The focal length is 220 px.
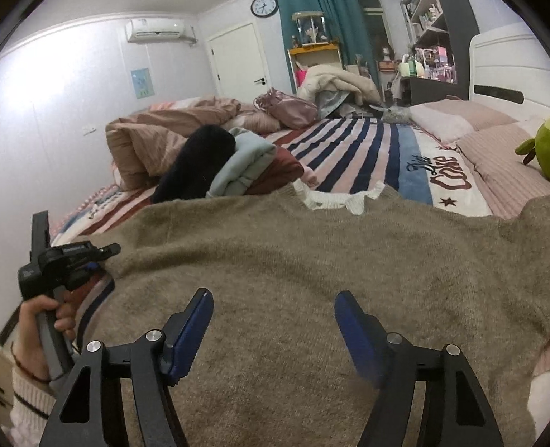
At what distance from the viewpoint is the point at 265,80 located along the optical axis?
2.748 meters

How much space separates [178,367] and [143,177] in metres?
0.778

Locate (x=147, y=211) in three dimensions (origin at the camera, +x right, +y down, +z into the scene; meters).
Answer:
(-0.217, -0.023, 0.332)

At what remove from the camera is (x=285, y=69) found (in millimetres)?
2542

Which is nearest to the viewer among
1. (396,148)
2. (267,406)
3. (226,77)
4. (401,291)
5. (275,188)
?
(267,406)

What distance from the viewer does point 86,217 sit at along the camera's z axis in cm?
58.6

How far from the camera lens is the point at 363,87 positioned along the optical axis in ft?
4.778

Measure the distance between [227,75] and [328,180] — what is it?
11.250 ft

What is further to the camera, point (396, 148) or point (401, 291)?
point (396, 148)

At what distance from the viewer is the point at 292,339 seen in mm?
158

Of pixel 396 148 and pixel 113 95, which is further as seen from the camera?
pixel 113 95

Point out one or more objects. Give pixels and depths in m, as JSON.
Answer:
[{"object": "striped bedspread", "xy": [366, 151], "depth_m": 0.590}]

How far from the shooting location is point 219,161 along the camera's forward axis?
0.375 metres

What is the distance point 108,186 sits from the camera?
900 mm

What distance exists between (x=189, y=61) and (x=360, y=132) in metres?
3.104

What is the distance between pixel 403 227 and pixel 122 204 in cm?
73.8

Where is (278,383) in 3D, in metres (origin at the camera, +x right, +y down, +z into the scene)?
(0.003, 0.115, 0.129)

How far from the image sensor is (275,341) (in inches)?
6.24
